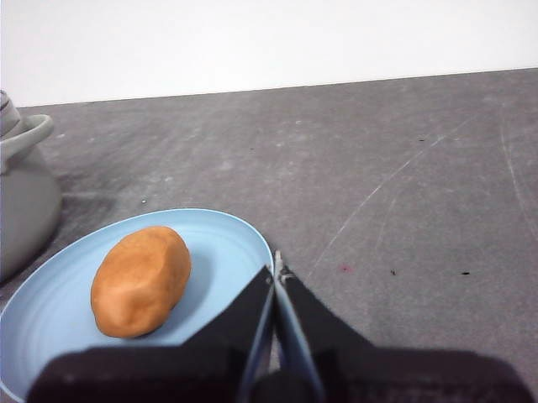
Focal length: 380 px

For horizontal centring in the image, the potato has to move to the right.
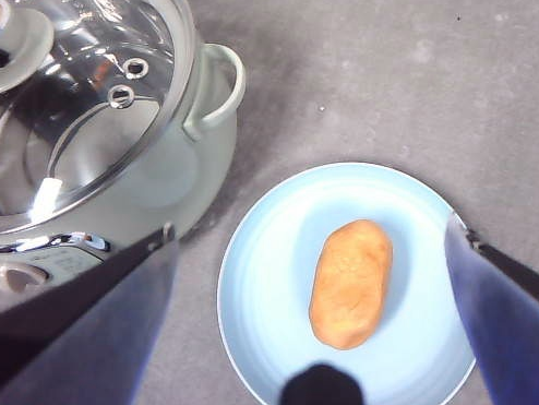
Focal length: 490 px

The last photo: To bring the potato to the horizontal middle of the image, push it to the left.
